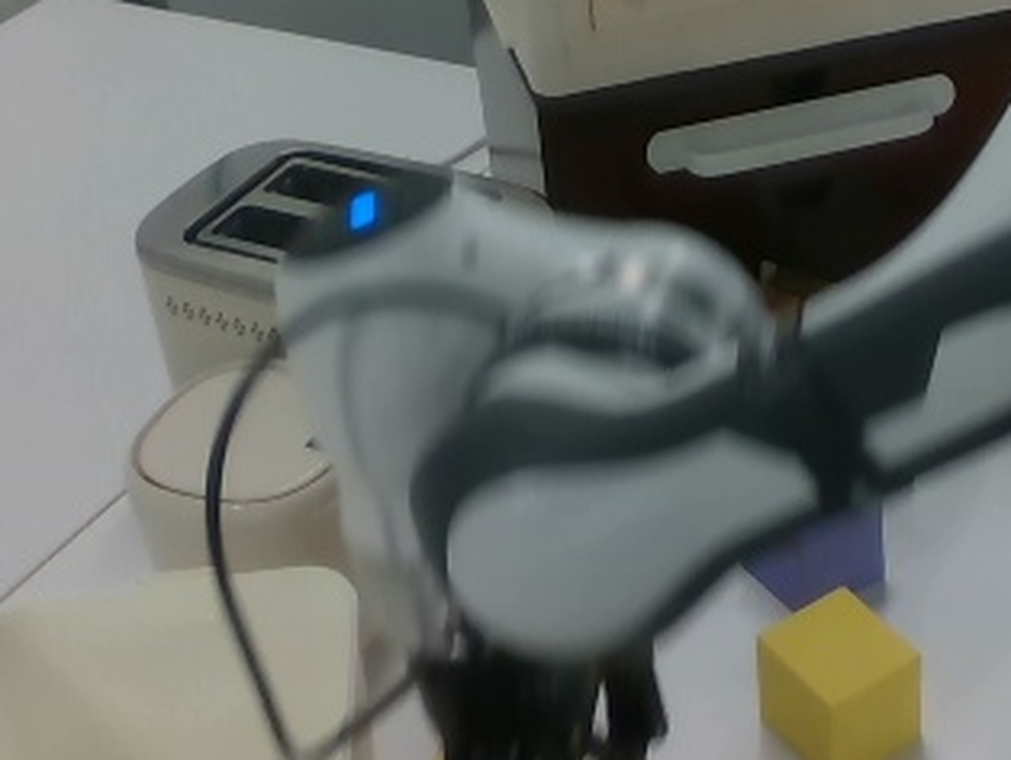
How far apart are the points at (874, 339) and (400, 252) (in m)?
0.189
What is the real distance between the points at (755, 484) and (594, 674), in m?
0.241
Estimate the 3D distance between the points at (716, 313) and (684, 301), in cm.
1.3
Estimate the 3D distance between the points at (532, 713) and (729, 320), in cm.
19.7
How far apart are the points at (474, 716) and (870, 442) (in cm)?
26.8
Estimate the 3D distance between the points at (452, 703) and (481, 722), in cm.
1.4
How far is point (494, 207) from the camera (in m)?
0.696
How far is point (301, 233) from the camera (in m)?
0.699
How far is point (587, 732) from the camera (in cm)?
82.3
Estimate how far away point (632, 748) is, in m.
0.869
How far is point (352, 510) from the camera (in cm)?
73.9
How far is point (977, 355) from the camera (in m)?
0.560
